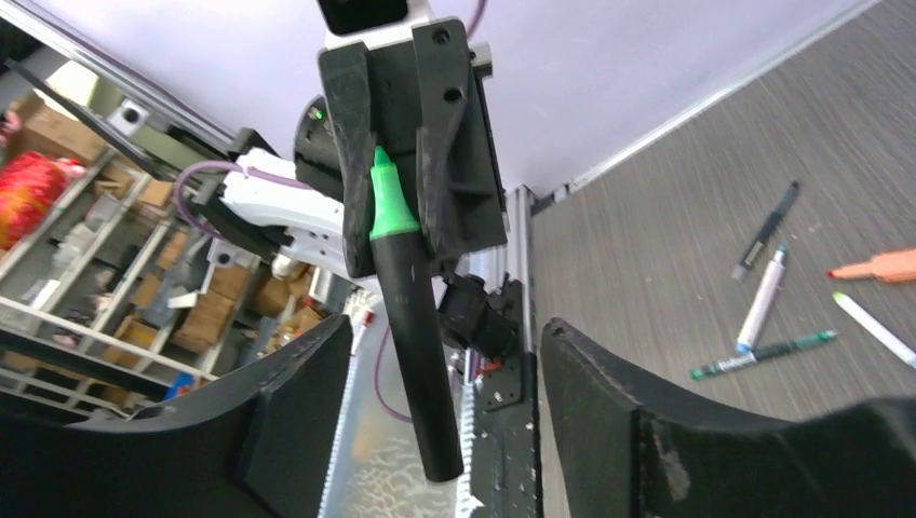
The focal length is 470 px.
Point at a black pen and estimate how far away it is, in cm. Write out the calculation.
Position in the image: (773, 218)
Edge pixels: (736, 279), (798, 181)
Size in pixels = √((798 - 736)² + (279 - 181)²) = 116 px
Actual size ≈ 11.9 cm
Distance = focal length × actual size / size in pixels = 470 × 11.9 / 116 = 48.2 cm
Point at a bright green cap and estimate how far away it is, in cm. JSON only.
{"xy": [395, 221], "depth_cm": 13.4}
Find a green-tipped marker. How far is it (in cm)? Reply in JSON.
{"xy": [765, 353], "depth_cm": 41.1}
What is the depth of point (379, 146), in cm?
17.5
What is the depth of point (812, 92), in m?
0.510
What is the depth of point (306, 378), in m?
0.109
